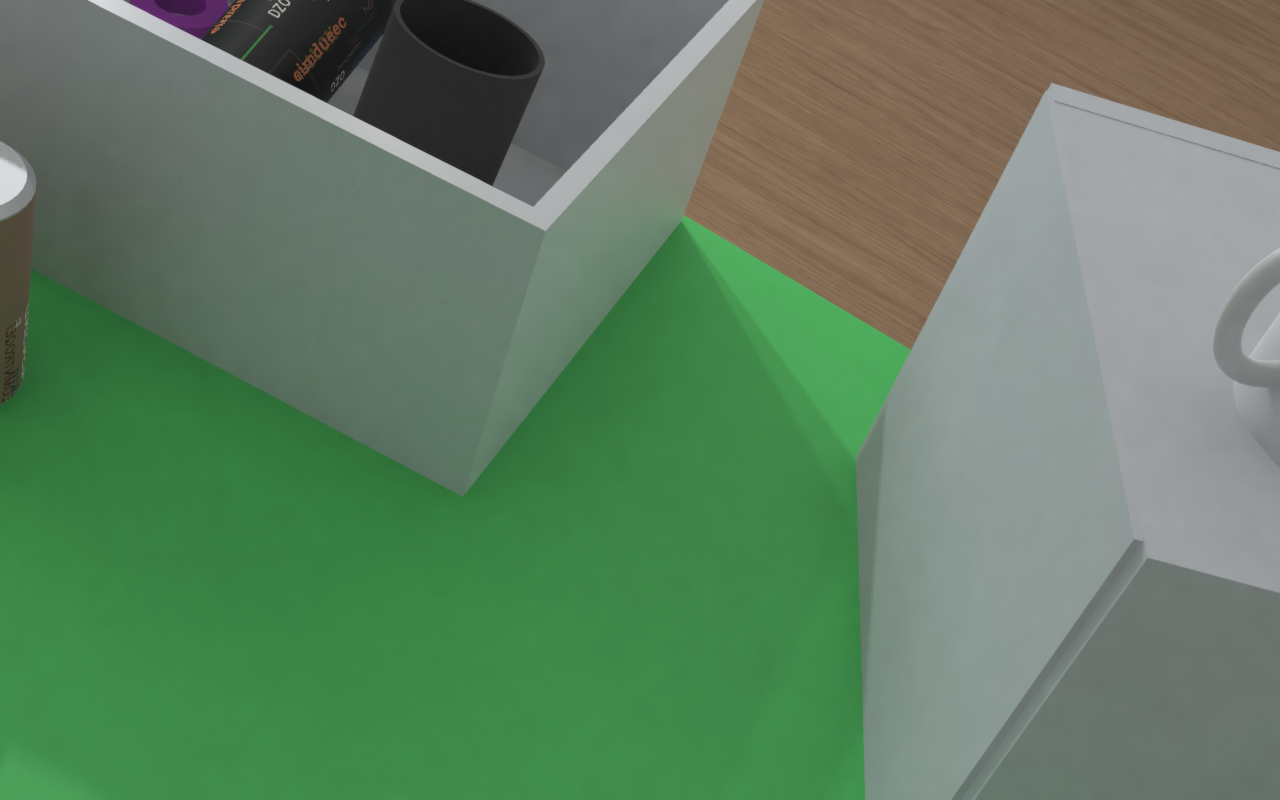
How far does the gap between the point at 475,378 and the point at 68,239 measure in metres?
0.228

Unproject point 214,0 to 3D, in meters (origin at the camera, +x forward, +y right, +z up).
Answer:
(1.070, -0.265, 0.249)

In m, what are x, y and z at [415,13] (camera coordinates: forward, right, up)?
(0.897, -0.117, 0.202)

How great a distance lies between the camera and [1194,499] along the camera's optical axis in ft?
1.984

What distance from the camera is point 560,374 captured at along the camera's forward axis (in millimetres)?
940

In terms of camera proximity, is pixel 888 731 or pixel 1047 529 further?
pixel 888 731

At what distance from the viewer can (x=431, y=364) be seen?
0.811 meters

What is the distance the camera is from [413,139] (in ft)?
2.847

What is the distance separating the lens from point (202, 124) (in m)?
0.785

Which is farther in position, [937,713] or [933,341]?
[933,341]

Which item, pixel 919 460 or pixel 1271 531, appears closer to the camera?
pixel 1271 531

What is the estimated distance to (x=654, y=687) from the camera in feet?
2.619

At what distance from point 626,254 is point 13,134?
324 millimetres

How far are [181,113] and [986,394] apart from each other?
387 mm

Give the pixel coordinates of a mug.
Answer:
[447,90]

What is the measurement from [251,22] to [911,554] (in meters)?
0.451

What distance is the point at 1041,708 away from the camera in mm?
628

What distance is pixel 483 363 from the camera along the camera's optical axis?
2.619 feet
